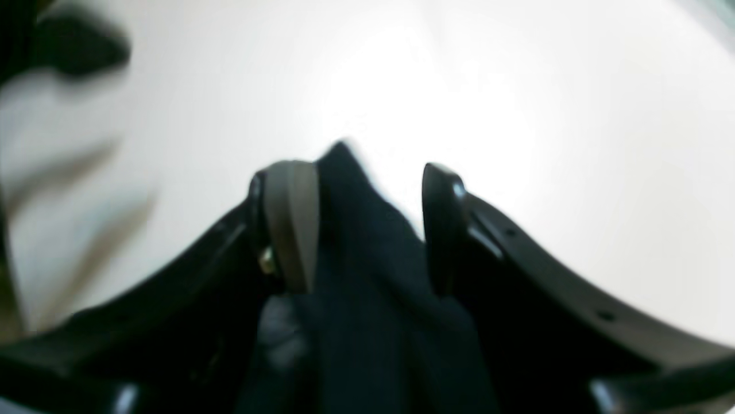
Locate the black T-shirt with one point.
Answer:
(367,299)

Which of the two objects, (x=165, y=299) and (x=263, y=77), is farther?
(x=263, y=77)

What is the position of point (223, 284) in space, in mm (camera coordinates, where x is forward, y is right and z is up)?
(71, -33, -18)

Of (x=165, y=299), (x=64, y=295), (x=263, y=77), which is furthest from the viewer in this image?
(x=263, y=77)

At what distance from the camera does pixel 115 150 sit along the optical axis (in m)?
0.27

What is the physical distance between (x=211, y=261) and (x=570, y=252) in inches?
9.46

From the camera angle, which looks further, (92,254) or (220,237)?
(92,254)

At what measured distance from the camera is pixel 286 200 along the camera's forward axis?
0.275 feet

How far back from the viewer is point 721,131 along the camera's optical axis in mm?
255

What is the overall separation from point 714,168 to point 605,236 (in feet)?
0.38

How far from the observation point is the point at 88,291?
22.2 centimetres

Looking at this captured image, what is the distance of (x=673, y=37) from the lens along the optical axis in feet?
0.88

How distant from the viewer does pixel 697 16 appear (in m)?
0.27

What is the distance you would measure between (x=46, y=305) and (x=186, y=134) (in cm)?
16.0

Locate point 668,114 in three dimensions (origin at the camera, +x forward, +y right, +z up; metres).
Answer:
(0.265, 0.256, 0.079)

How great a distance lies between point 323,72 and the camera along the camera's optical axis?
29.1cm

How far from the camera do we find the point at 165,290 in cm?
6.3

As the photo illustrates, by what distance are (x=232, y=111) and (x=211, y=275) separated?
253mm
